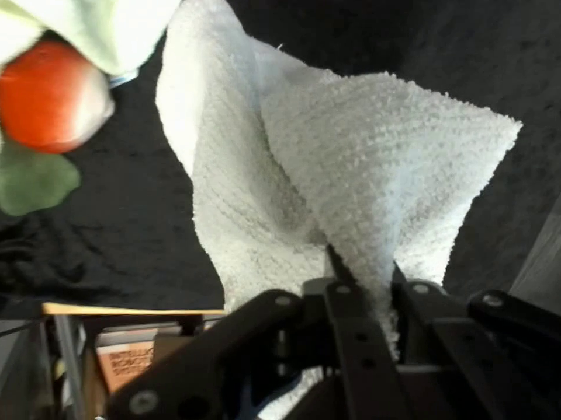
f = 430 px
**What is the distance between the point at (391, 136) and the red-and-white radish at (51, 97), measured point to point (centimetres)? Round it.**
It's about 24 centimetres.

**What is the distance between the point at (184, 322) and the point at (28, 131), measured point to point (centimetres)? Round it.**
It's about 78 centimetres.

**What is the distance between the point at (265, 219) and the point at (416, 56), measured point to point (centimetres)? Round it.**
It's about 29 centimetres.

**What is the distance between the point at (361, 276) and the point at (155, 159), measured point to point (centimetres)? Round it.**
It's about 30 centimetres.

**Check whether the distance from the camera to the red-and-white radish at (51, 97) is below 60 centimetres.**
yes

**The point at (361, 276) is how far from the camera (centimetres)? Round it.**
Around 14 centimetres.

